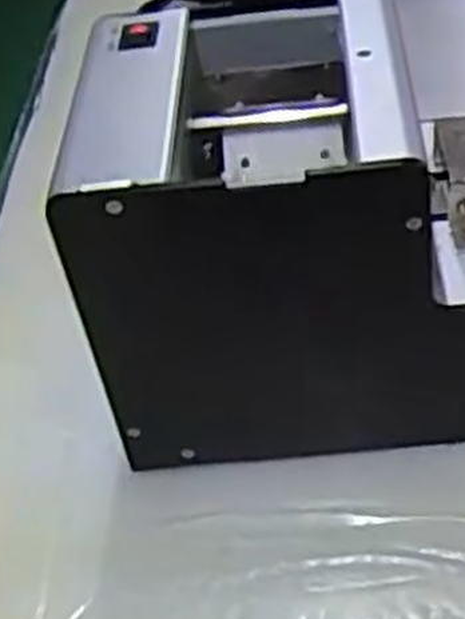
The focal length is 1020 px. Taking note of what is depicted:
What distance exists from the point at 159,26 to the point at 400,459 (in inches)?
7.76

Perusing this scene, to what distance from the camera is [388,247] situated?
339mm

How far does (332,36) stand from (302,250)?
11.6 centimetres

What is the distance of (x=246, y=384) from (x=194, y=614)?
0.085m

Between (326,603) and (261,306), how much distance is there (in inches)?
4.30

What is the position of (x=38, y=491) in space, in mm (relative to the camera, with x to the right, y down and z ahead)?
(-79, 75, 426)

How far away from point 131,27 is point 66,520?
19.8cm

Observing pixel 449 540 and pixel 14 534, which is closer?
pixel 449 540

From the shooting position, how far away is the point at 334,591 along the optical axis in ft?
1.202

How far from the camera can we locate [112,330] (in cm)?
36.8

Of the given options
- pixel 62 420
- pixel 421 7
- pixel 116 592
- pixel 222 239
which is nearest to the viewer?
pixel 222 239

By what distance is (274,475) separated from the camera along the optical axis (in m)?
0.408

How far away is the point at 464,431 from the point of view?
40.1 centimetres

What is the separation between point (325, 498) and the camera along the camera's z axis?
0.396m

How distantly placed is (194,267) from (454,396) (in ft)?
0.383

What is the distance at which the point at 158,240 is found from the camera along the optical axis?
33.9 cm

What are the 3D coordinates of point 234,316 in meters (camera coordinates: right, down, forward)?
(0.001, 0.003, 0.364)

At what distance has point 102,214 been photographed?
1.091 ft

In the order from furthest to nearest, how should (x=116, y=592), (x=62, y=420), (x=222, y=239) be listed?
1. (x=62, y=420)
2. (x=116, y=592)
3. (x=222, y=239)

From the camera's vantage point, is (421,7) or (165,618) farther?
(421,7)

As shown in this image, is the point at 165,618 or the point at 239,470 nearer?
the point at 165,618

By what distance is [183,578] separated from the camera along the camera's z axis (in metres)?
0.382

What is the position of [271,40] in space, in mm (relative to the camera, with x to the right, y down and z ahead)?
(16, -111, 417)
